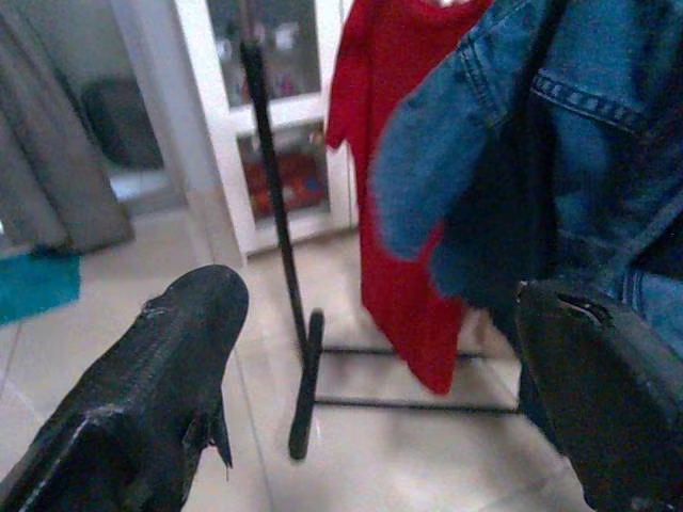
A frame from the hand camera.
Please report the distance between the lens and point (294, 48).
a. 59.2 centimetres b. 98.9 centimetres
b
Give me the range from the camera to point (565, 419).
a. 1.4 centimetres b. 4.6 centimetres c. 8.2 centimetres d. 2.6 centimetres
c
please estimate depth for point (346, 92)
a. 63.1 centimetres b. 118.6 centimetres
a
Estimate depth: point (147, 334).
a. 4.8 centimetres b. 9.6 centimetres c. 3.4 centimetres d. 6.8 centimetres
d
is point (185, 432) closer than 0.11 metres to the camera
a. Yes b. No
a
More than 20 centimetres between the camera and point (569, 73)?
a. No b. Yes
b
